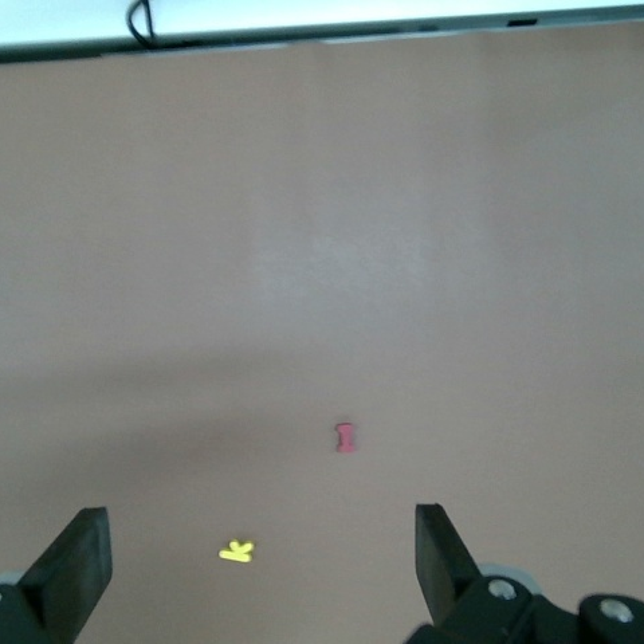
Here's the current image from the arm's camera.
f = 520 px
Tell me the along-axis distance from the gripper's tips to the small dark red letter at (346, 436). Use centimetres. A rough figure will do.
41 centimeters.
Is the small dark red letter at (346, 436) located at the right of the gripper, in this picture?
Yes.
